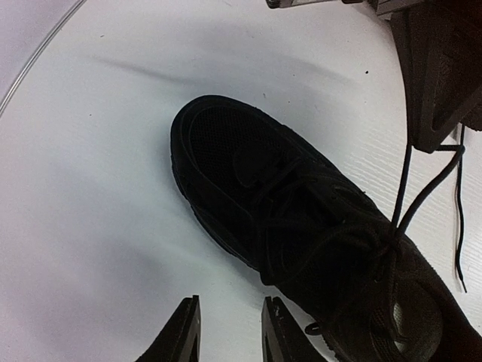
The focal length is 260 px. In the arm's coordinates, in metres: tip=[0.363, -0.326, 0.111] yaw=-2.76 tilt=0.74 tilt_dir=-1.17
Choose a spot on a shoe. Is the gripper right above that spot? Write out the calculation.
Shoe: at (279, 207)
Going straight down, the gripper lands at: (238, 278)
Offset right in the image ≈ 0.025 m
Offset up in the image ≈ 0.048 m
Image right, in the arm's axes = (cos(yaw), sin(yaw)) = (cos(-2.76), sin(-2.76)) = (-0.928, -0.372)
Image up, in the arm's axes = (-sin(yaw), cos(yaw)) = (0.372, -0.928)
Move = offset right × image right + offset up × image up = 0.025 × (-0.928, -0.372) + 0.048 × (0.372, -0.928) = (-0.005, -0.054) m
New position = tip + move = (0.363, -0.326) + (-0.005, -0.054) = (0.358, -0.380) m
Length of the move = √((-0.005)² + (-0.054)²) = 0.054 m
Lined up (within 0.02 m)? 0.054 ≥ 0.02, so no
